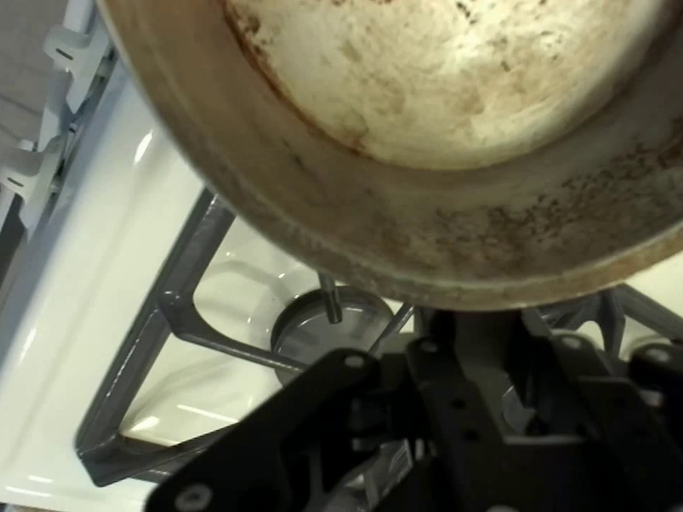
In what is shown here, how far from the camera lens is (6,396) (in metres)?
0.292

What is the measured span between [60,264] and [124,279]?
0.029 metres

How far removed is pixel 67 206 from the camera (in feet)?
0.842

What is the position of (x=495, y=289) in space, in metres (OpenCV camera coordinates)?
(0.036, 0.008, 0.119)

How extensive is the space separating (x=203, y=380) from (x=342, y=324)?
0.352ft

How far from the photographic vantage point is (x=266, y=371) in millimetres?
352

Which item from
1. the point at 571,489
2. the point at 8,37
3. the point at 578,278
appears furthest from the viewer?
the point at 8,37

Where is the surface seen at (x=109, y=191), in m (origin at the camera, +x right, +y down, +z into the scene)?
(-0.107, -0.030, 0.249)

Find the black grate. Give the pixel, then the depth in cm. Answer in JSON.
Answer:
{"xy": [140, 341], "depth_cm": 29.4}

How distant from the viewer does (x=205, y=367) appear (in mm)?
341

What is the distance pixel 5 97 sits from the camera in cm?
109.9

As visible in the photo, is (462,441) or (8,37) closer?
(462,441)

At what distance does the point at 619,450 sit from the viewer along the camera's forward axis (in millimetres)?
80

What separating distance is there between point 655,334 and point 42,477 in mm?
422

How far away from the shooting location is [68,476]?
1.088 ft

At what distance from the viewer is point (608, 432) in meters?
0.085

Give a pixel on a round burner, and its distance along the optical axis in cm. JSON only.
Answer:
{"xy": [306, 337], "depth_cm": 30.9}

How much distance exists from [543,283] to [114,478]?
280mm

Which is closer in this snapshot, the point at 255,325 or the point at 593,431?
the point at 593,431
